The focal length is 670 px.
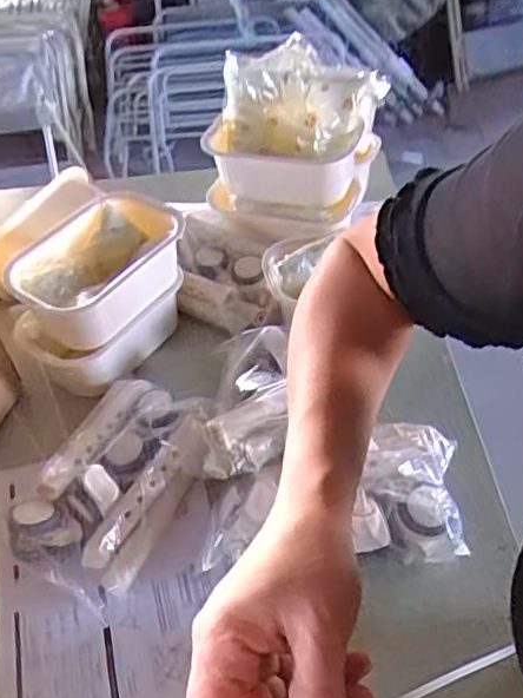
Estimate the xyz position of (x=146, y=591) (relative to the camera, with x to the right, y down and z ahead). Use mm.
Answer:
(-105, 222, 610)

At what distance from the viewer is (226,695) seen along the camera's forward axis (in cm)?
26.0

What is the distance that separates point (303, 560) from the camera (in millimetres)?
281

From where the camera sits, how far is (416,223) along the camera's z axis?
285.7 centimetres

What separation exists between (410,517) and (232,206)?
511 mm

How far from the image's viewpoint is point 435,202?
2.756m

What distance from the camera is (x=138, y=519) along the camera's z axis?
24.92 inches

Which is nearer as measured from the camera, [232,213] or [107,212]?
[107,212]

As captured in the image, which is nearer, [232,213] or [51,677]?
[51,677]

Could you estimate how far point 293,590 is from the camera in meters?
0.273

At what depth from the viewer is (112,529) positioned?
62.0cm

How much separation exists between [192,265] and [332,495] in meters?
0.636

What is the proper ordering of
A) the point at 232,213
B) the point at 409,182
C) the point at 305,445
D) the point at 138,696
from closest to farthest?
the point at 305,445
the point at 138,696
the point at 232,213
the point at 409,182

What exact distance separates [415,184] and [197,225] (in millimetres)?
2091

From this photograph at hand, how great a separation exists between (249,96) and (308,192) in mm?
161

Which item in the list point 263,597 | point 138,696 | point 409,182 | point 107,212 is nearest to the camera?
point 263,597

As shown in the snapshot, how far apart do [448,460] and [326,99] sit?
0.483 meters

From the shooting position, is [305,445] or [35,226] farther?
[35,226]

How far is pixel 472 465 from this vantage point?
67.7 centimetres

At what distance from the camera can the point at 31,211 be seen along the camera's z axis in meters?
0.856

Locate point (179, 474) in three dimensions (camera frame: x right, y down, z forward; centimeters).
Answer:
(-8.1, 12.4, 65.9)

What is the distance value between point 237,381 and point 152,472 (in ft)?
0.476

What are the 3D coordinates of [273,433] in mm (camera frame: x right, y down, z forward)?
(12, 80, 636)
